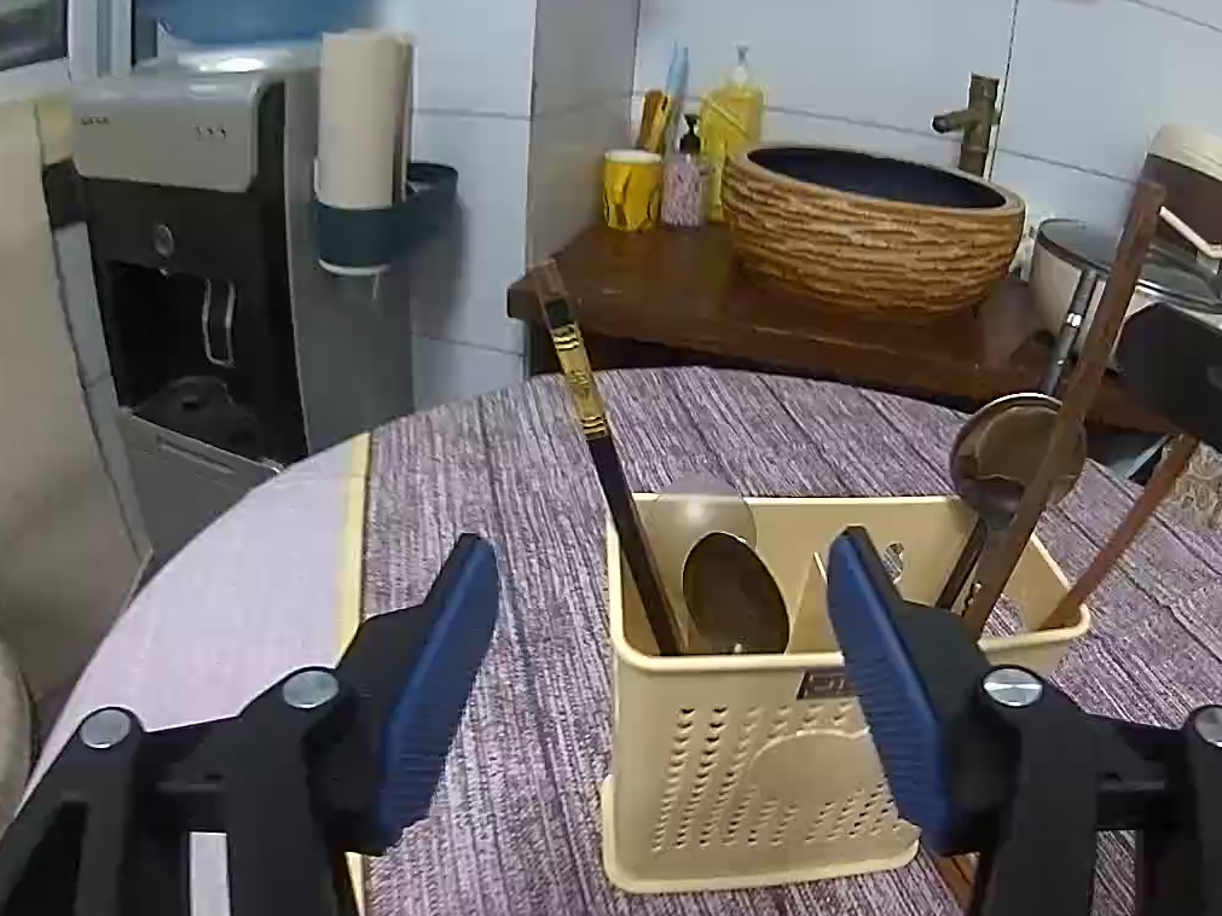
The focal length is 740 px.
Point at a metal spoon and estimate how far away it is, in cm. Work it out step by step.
Location: (731, 593)
Opposite edges: (690, 614), (775, 581)
Span in the image = √((775 - 690)² + (614 - 581)²) = 91 px
Real span ≈ 2.8 cm
Distance from the camera = focal length × real span / span in the image = 740 × 2.8 / 91 = 22.8 cm
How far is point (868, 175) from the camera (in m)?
1.018
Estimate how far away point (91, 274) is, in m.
0.694
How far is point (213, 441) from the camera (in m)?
0.742
